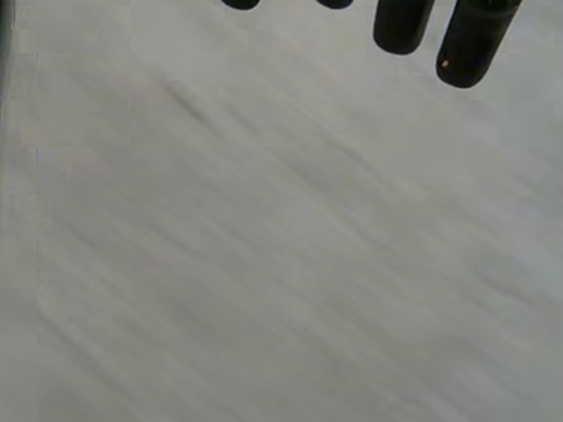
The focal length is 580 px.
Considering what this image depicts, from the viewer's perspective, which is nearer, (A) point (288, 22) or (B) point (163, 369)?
(B) point (163, 369)

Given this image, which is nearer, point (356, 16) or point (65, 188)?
point (65, 188)

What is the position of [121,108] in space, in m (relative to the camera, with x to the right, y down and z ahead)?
(-0.174, -0.112, 0.614)

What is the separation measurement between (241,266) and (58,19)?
340 millimetres

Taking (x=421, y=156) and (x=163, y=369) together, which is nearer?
(x=163, y=369)

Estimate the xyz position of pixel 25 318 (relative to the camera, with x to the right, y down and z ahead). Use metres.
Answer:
(-0.252, 0.106, 0.548)

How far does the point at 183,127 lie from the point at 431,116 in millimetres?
288

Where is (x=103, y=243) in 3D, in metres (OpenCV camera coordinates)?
(-0.183, 0.033, 0.581)

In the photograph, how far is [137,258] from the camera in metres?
0.585

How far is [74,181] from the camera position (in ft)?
1.925

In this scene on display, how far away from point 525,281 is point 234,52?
0.415 metres

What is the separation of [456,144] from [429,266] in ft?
0.485

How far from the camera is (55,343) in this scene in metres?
0.550

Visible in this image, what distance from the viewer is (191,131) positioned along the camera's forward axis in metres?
0.627

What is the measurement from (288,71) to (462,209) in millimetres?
251

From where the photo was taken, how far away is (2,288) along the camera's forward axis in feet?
1.799

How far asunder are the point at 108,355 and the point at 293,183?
265 millimetres

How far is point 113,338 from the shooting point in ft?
1.849

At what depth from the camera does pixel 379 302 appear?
0.633 m

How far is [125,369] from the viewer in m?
0.560

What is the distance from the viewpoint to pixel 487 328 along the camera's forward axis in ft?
2.144
